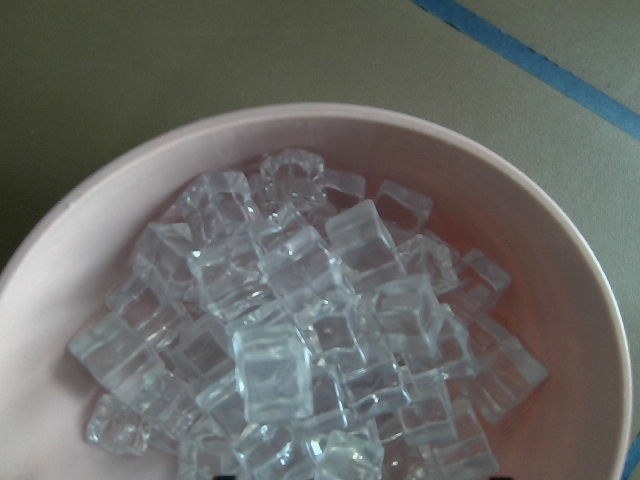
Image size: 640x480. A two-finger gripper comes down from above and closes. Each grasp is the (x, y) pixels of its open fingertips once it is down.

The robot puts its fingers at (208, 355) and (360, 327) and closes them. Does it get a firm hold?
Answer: Yes

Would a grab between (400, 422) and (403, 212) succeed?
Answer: No

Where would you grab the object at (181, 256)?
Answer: [[238, 207], [303, 443]]

